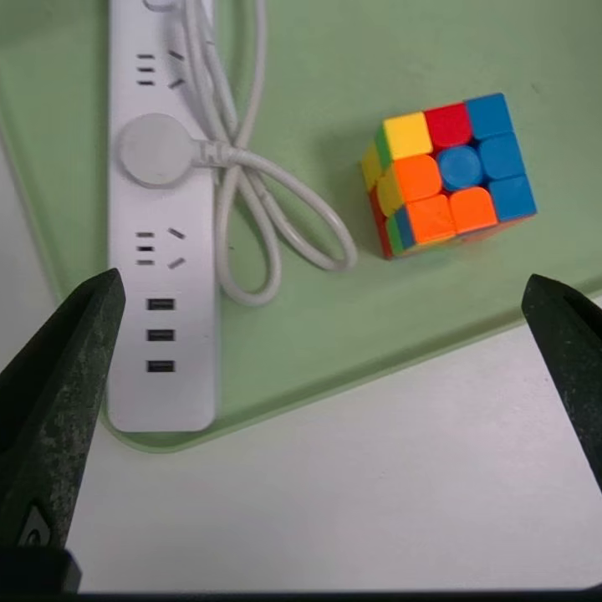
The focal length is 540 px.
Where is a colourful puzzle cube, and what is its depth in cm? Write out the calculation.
Location: (451, 174)
Edge pixels: (429, 109), (461, 239)
Size in pixels = √((461 - 429)² + (239 - 109)²) = 134 px
True size ≈ 5.7 cm
Distance = focal length × true size / size in pixels = 540 × 5.7 / 134 = 23.0 cm
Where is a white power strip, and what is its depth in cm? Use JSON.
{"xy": [161, 217], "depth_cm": 24.7}
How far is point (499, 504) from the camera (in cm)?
27.7
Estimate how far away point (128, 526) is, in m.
0.27
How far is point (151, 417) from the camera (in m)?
0.24
